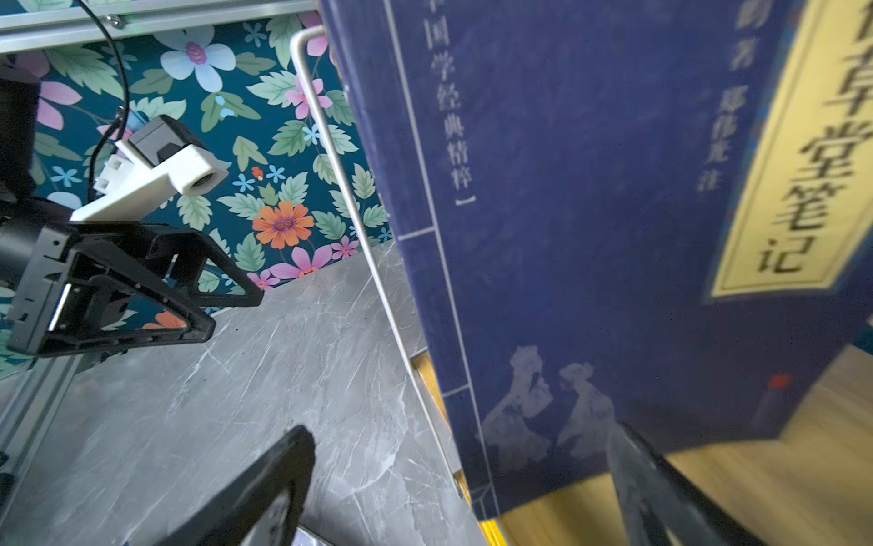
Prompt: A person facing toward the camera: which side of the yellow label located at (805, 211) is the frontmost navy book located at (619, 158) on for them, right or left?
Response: Right.

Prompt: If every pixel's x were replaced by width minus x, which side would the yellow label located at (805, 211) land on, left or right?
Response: Left.

